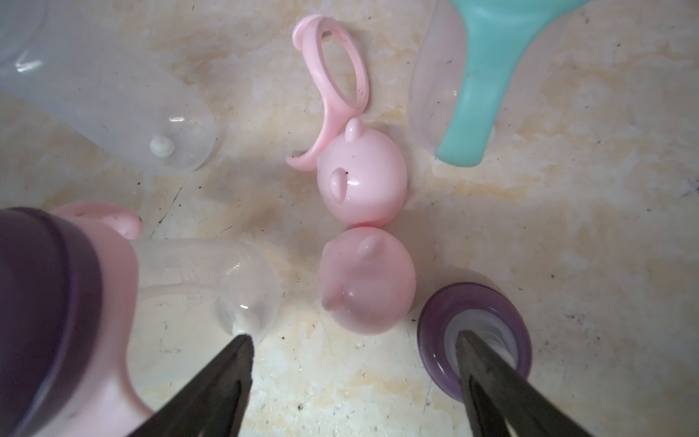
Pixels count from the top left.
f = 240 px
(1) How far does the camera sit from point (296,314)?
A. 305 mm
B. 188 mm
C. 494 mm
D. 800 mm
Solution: B
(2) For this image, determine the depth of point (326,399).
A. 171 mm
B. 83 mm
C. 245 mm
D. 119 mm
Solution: A
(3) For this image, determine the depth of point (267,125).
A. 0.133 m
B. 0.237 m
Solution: B
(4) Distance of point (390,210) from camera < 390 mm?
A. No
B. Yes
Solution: B
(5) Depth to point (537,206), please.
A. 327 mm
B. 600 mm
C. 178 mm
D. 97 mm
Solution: C
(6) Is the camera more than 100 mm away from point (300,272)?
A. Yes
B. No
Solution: A
